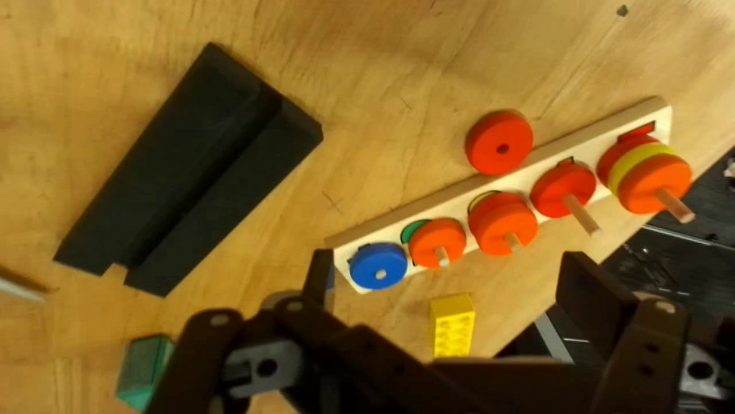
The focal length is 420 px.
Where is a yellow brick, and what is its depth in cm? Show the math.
Position in the image: (450, 308)
Opposite edges: (430, 326), (473, 324)
Apparent size = √((473 - 430)² + (326 - 324)²) = 43 px
Real size ≈ 3.4 cm
Depth = focal length × real size / apparent size = 420 × 3.4 / 43 = 33.2 cm
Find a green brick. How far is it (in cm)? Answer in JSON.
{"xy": [149, 349], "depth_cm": 30.4}
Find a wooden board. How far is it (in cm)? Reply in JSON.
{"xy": [585, 144], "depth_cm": 24.4}
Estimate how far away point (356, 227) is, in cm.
27.0
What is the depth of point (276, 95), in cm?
19.7
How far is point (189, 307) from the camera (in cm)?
29.8
